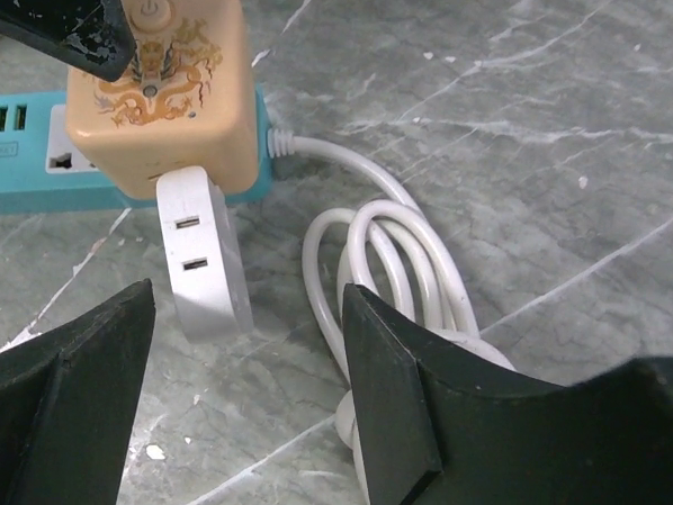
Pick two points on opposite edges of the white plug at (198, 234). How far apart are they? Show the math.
Real span ≈ 5.3 cm
Opposite edges: (184, 167), (220, 338)
Span in pixels = √((220 − 184)² + (338 − 167)²) = 175 px
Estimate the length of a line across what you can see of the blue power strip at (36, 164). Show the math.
Real span ≈ 5.5 cm
Opposite edges: (33, 93), (39, 211)
Span in pixels = √((39 − 33)² + (211 − 93)²) = 118 px
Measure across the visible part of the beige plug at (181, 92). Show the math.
Real span ≈ 5.8 cm
Opposite edges: (66, 99), (254, 88)
Span in pixels = √((254 − 66)² + (99 − 88)²) = 188 px
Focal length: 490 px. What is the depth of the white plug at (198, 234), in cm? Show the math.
Depth = focal length × real span ÷ span in pixels = 490 × 5.3 ÷ 175 = 14.8 cm
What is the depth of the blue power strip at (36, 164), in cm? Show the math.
Depth = focal length × real span ÷ span in pixels = 490 × 5.5 ÷ 118 = 22.8 cm
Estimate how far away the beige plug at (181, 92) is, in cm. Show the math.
Depth = focal length × real span ÷ span in pixels = 490 × 5.8 ÷ 188 = 15.1 cm
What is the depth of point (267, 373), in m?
0.215
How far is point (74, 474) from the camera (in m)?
0.092
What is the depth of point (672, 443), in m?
0.030
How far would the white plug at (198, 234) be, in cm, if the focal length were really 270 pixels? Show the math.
Depth = focal length × real span ÷ span in pixels = 270 × 5.3 ÷ 175 = 8.2 cm
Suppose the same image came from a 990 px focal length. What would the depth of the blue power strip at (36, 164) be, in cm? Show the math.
Depth = focal length × real span ÷ span in pixels = 990 × 5.5 ÷ 118 = 46.1 cm
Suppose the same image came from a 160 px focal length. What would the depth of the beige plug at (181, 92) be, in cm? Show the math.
Depth = focal length × real span ÷ span in pixels = 160 × 5.8 ÷ 188 = 4.9 cm
